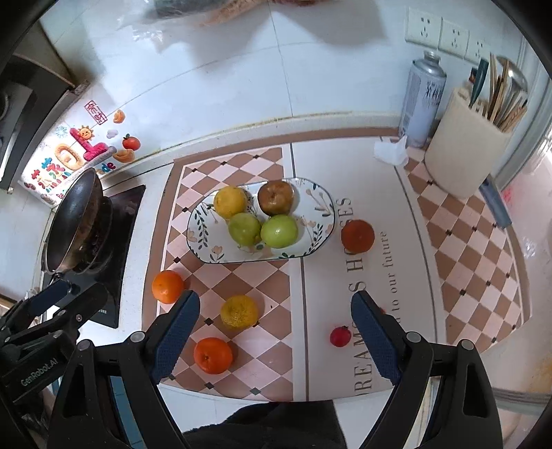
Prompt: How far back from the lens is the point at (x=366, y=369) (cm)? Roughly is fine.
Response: Somewhere near 26 centimetres.

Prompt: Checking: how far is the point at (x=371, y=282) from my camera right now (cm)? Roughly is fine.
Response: The camera is 32 centimetres from the point at (x=371, y=282).

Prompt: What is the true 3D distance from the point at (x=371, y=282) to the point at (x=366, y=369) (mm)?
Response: Estimated: 145 millimetres.

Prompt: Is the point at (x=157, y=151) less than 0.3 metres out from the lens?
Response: no

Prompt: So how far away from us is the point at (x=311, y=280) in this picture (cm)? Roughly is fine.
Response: Around 34 centimetres.

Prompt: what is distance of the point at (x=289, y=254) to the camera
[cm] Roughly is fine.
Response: 34 centimetres from the camera.

